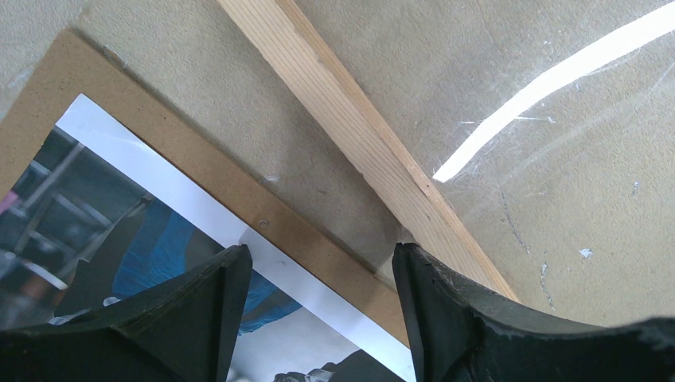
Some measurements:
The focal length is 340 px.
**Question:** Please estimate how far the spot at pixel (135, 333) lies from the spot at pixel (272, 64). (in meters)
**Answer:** Around 0.088 metres

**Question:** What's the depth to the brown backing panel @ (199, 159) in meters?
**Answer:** Around 0.139 metres

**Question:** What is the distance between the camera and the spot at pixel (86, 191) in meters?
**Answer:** Around 0.140 metres

